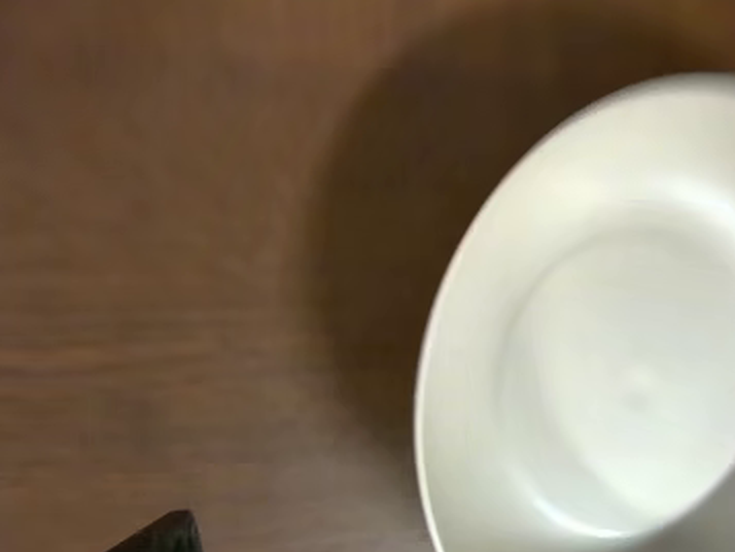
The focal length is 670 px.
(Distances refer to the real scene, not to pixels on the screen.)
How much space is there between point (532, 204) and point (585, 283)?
49mm

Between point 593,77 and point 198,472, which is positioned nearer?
point 198,472

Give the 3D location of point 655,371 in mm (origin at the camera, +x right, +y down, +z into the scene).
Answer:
(114, 38, 250)

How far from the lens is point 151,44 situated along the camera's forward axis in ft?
0.713

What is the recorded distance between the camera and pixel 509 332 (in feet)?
0.771

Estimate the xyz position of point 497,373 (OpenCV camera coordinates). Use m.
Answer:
(0.046, 0.035, 0.232)

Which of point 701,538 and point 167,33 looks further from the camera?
point 701,538

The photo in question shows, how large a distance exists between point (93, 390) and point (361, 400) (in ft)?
0.265

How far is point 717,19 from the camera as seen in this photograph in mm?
262

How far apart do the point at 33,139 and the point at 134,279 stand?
4.8 cm

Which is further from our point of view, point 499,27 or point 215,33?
point 499,27

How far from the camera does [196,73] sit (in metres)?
0.219

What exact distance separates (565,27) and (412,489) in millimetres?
178

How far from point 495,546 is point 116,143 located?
17.6 cm

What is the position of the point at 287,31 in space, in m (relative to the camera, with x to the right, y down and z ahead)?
(-0.025, -0.079, 0.226)

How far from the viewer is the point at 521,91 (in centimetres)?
24.3

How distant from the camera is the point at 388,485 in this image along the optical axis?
0.744 ft

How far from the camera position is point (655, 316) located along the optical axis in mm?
250

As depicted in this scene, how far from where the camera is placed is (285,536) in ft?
0.717

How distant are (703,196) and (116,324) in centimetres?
21.2

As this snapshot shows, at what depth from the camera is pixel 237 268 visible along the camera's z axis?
0.219 m
